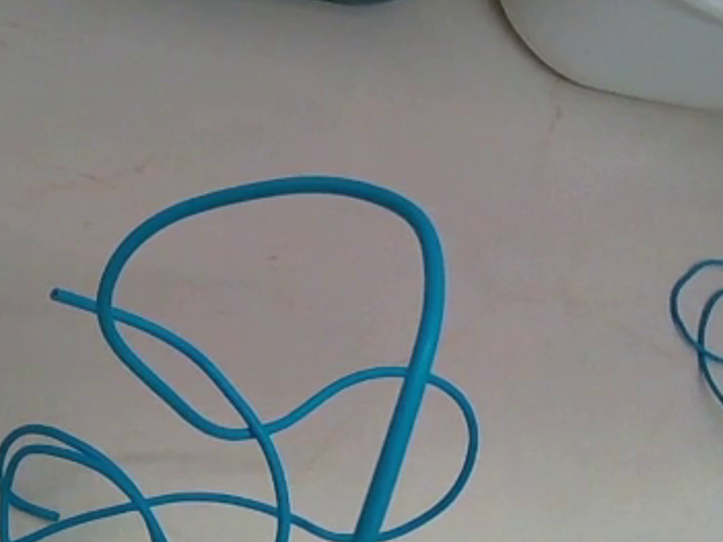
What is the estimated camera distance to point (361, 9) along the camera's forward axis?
27.6cm

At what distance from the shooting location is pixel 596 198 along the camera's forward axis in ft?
0.98

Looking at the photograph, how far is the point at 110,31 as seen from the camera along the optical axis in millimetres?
222

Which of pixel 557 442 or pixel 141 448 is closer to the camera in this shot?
pixel 141 448

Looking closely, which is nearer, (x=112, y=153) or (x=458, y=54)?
(x=112, y=153)

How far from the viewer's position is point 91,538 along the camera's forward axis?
16.8cm

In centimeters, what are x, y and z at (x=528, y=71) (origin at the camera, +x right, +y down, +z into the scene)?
(6.2, -7.4, 30.8)

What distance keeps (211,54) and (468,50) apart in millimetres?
102

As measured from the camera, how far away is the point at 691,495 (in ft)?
0.86

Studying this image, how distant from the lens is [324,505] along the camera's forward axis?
198 mm

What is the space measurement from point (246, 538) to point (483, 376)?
89mm

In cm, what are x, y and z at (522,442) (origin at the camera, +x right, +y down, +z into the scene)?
(4.6, 5.0, 23.7)

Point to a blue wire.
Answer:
[394,400]

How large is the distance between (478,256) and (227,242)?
84 millimetres

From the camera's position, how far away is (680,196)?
1.065ft

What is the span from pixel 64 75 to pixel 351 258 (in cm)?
9.2

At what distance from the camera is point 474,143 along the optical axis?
278 mm

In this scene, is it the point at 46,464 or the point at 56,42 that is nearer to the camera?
the point at 46,464
